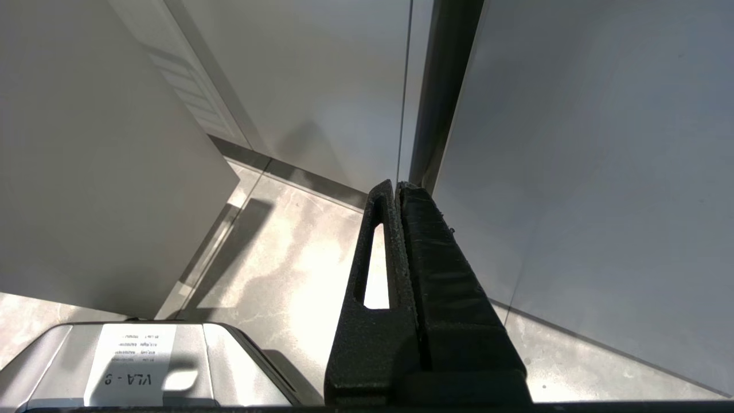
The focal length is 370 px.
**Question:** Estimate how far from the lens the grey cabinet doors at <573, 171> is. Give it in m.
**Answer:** About 0.287 m.

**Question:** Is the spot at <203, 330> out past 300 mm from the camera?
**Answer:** Yes.

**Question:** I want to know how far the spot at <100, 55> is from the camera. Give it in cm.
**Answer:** Estimated at 39.4 cm.

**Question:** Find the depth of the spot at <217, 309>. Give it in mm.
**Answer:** It's about 749 mm away.

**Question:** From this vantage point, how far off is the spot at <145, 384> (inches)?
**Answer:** About 18.1 in from the camera.

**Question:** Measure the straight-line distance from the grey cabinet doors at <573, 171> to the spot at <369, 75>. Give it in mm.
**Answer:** Estimated: 238 mm.

